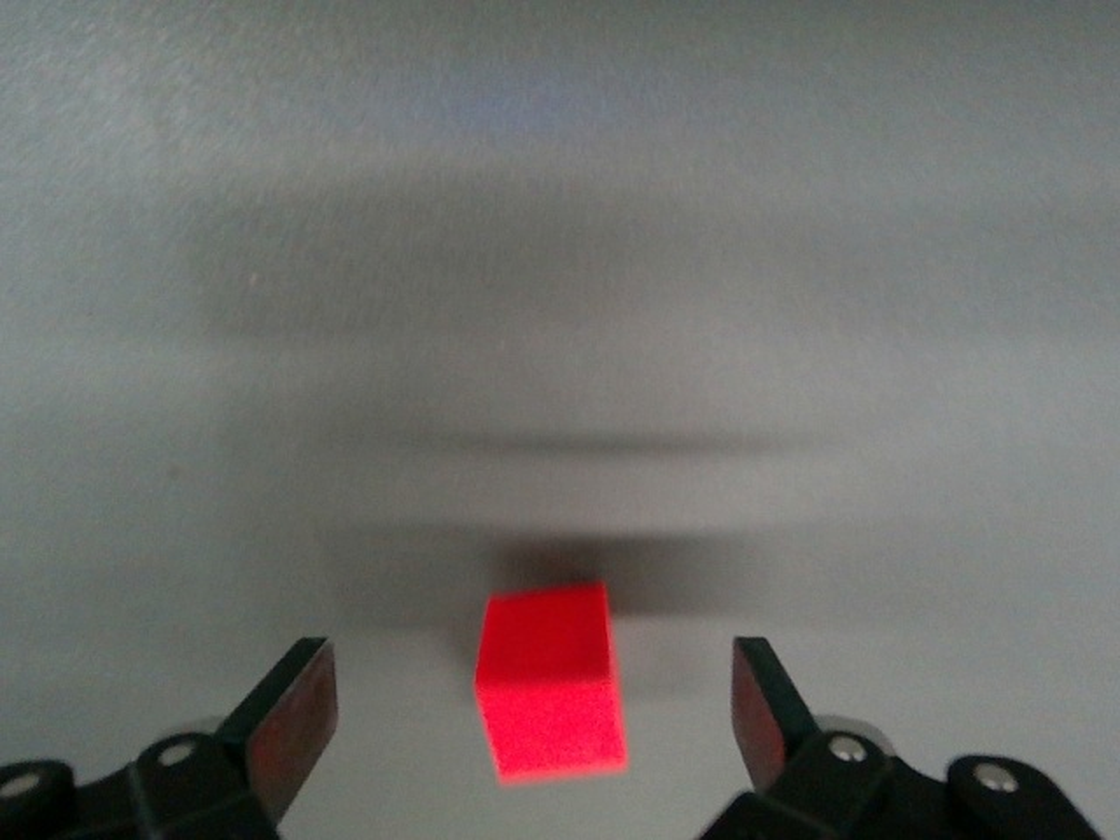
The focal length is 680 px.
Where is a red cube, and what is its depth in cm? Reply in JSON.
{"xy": [546, 678], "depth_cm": 16.1}
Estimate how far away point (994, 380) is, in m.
0.170
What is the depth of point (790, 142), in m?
0.150
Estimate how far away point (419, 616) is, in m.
0.196
